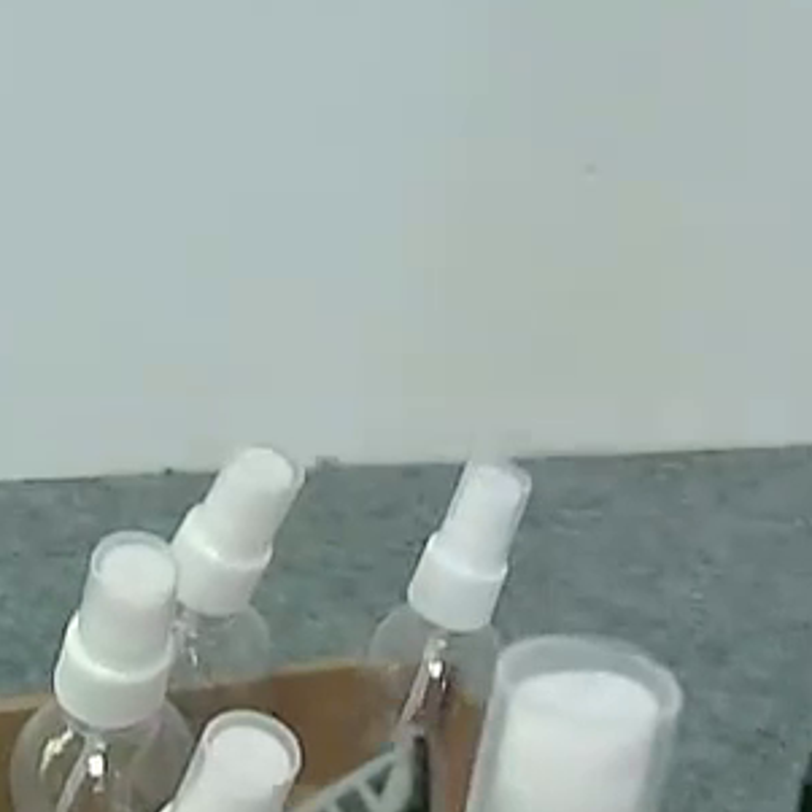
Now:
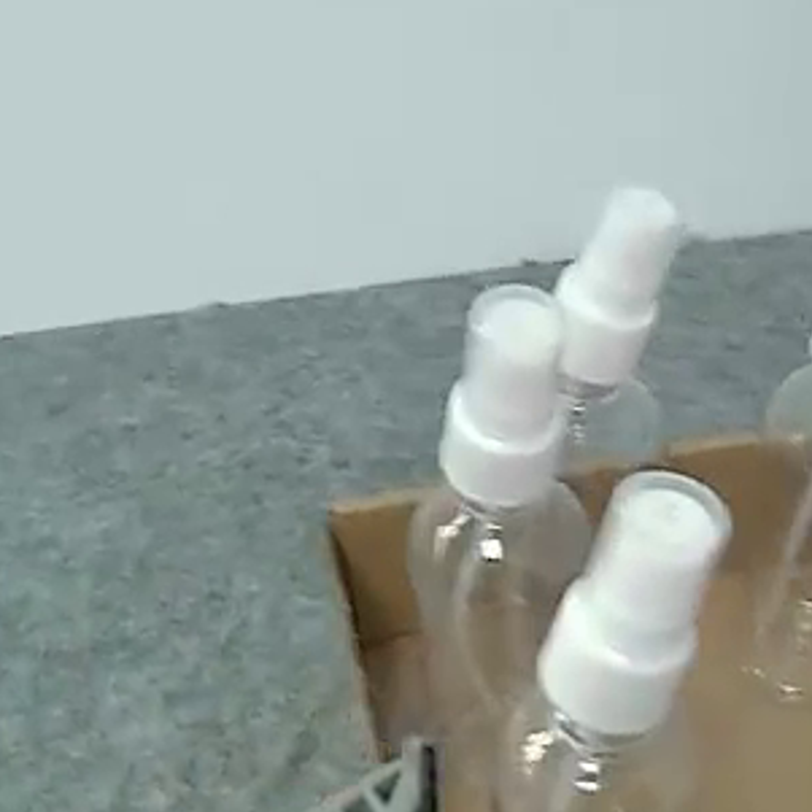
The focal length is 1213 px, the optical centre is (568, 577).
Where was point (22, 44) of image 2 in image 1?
out of view
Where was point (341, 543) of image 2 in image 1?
out of view
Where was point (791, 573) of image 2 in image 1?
hidden
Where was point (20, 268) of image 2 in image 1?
out of view
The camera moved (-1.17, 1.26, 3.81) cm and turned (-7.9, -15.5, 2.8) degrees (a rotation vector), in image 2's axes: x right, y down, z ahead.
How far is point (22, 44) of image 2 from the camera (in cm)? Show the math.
In image 1: out of view, so can't triangulate
Estimated depth: about 41.7 cm
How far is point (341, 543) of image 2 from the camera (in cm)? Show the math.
In image 1: out of view, so can't triangulate
Estimated depth: about 30.5 cm
